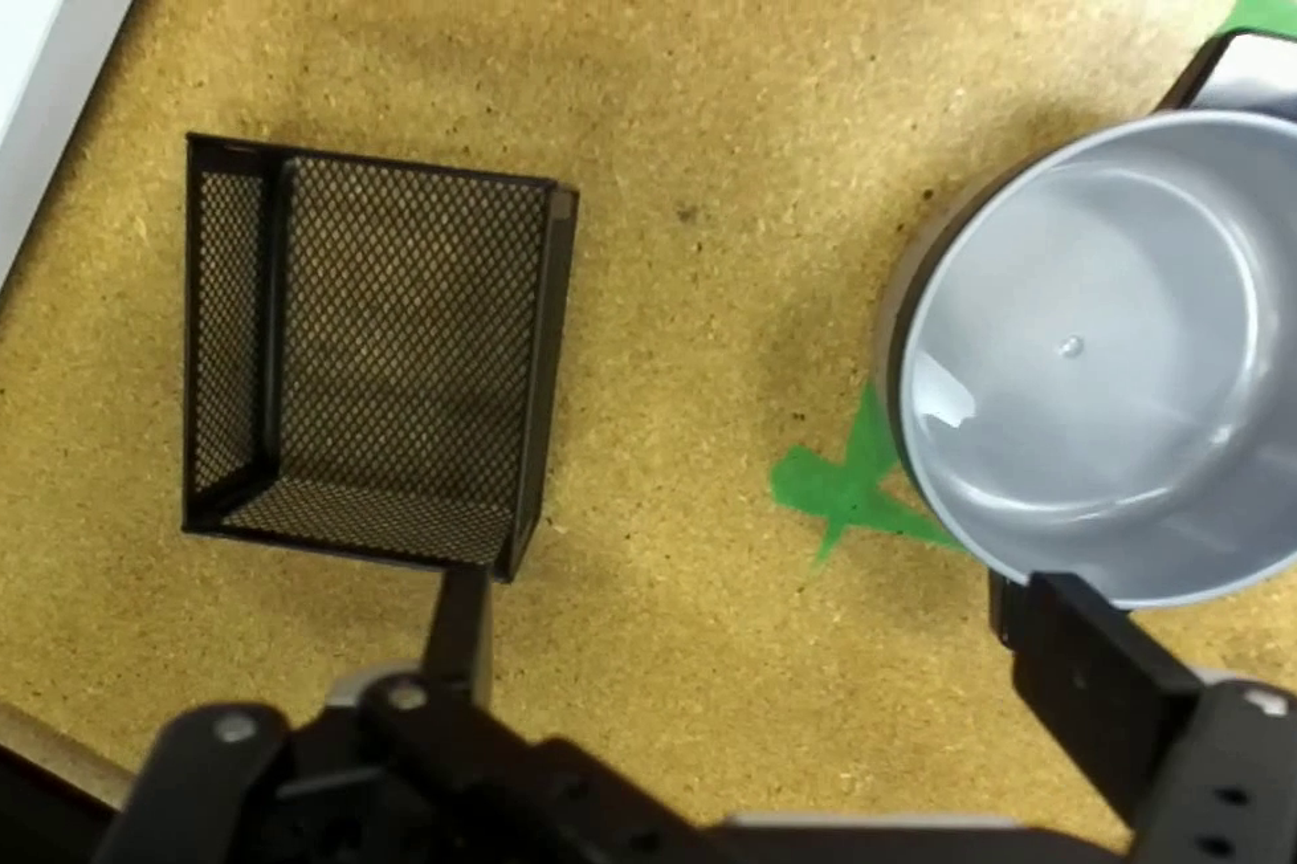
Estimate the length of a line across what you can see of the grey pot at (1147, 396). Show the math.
Actual size ≈ 12.8 cm
Edge pixels: (1052, 154), (1283, 567)
Apparent size = √((1283 - 1052)² + (567 - 154)²) = 473 px
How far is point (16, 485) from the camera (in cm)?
34.8
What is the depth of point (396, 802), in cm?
11.4
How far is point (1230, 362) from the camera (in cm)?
29.1
